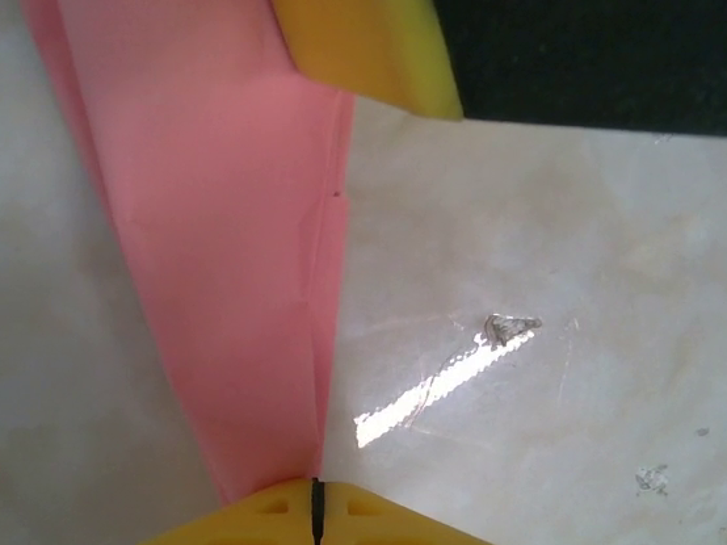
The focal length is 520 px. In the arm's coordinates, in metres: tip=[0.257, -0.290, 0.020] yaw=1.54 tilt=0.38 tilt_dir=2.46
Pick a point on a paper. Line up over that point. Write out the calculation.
Paper: at (234, 263)
Where the gripper would land: (310, 488)
Offset right in the image ≈ -0.015 m
Offset up in the image ≈ 0.045 m
Image right, in the arm's axes = (cos(yaw), sin(yaw)) = (cos(1.54), sin(1.54)) = (0.031, 1.000)
Image up, in the arm's axes = (-sin(yaw), cos(yaw)) = (-1.000, 0.031)
Move = offset right * image right + offset up * image up = -0.015 * (0.031, 1.000) + 0.045 * (-1.000, 0.031) = (-0.045, -0.014) m
New position = tip + move = (0.257, -0.290) + (-0.045, -0.014) = (0.212, -0.304) m
Distance to move = sqrt((-0.045)^2 + (-0.014)^2) = 0.047 m
Lined up before the move (within 0.02 m)? 0.047 >= 0.02, so no
